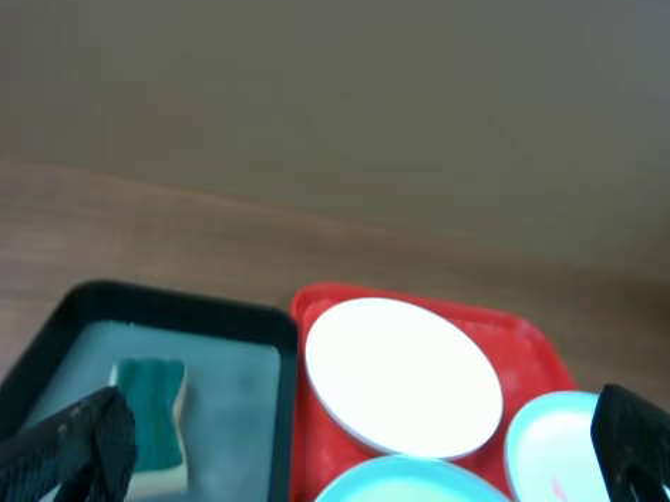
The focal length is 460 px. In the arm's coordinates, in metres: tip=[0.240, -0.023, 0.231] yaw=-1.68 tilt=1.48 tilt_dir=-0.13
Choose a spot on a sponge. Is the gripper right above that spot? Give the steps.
Sponge: at (150, 378)
Where the gripper would land: below the image
Error right in the image ≈ -0.096 m
Error up in the image ≈ 0.162 m
Image right, in the arm's axes = (cos(yaw), sin(yaw)) = (cos(-1.68), sin(-1.68)) = (-0.109, -0.994)
Image up, in the arm's axes = (-sin(yaw), cos(yaw)) = (0.994, -0.109)
Move = error right × image right + error up × image up = -0.096 × (-0.109, -0.994) + 0.162 × (0.994, -0.109) = (0.171, 0.078) m
New position = tip + move = (0.240, -0.023) + (0.171, 0.078) = (0.411, 0.055) m
Length of the move = √(0.171² + 0.078²) = 0.188 m
Lined up (within 0.02 m)? 0.188 ≥ 0.02, so no
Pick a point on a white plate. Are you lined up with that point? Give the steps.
White plate: at (401, 374)
Where the gripper would land: below the image
Error right in the image ≈ 0.104 m
Error up in the image ≈ 0.244 m
Image right, in the arm's axes = (cos(yaw), sin(yaw)) = (cos(-1.68), sin(-1.68)) = (-0.109, -0.994)
Image up, in the arm's axes = (-sin(yaw), cos(yaw)) = (0.994, -0.109)
Move = error right × image right + error up × image up = 0.104 × (-0.109, -0.994) + 0.244 × (0.994, -0.109) = (0.231, -0.130) m
New position = tip + move = (0.240, -0.023) + (0.231, -0.130) = (0.471, -0.153) m
Length of the move = √(0.231² + (-0.130)²) = 0.265 m
Lined up (within 0.02 m)? 0.265 ≥ 0.02, so no
